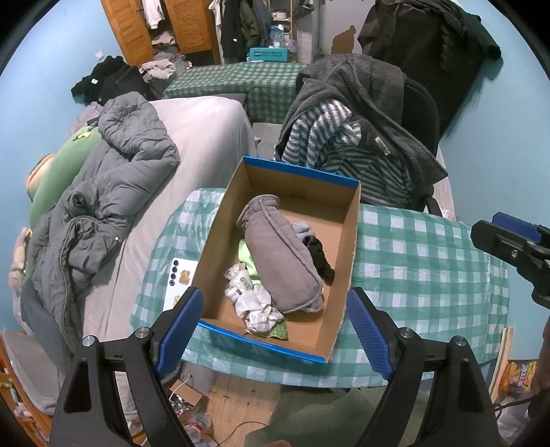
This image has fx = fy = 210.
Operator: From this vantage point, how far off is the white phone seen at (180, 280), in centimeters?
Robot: 40.4 cm.
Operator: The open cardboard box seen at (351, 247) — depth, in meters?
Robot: 0.322 m.
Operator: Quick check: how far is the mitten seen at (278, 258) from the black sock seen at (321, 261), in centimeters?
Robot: 8.0 cm.
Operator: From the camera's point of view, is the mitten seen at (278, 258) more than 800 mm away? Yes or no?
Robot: No.
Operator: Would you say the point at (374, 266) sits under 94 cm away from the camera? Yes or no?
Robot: Yes.
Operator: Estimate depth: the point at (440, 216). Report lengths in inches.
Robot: 19.7 in.
